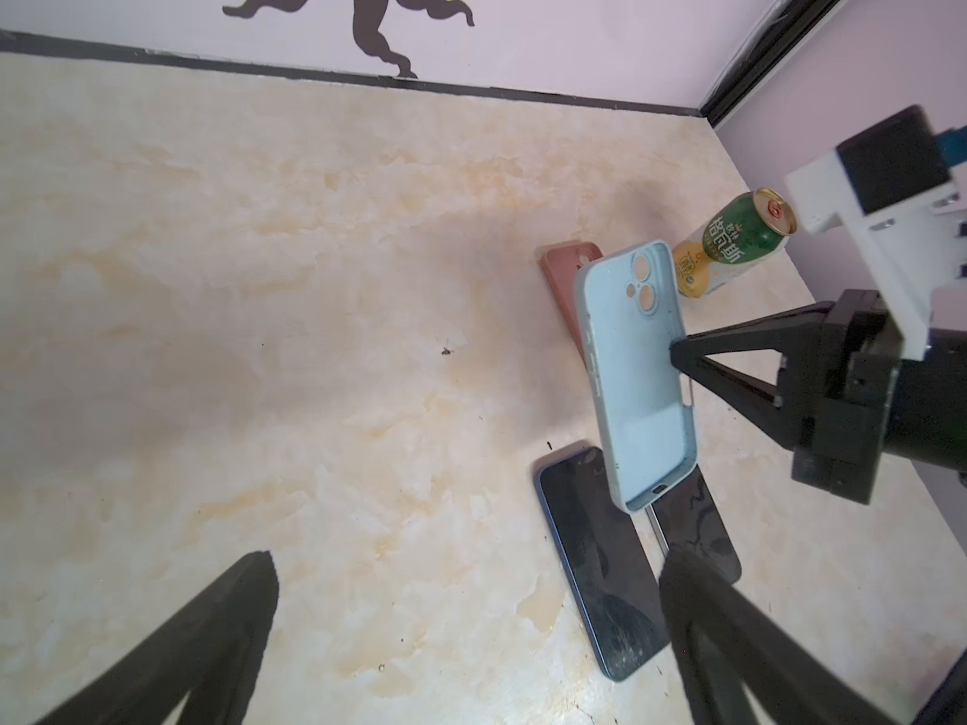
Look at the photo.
### Compute the distance along the gripper's forward axis from the finger tips to the phone located at (595,534).
162 millimetres

### Left/right offset of the phone located at (595,534) with respect to the end effector?
104 millimetres to the right

### how far is the light blue case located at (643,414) away from the gripper tips
196 millimetres

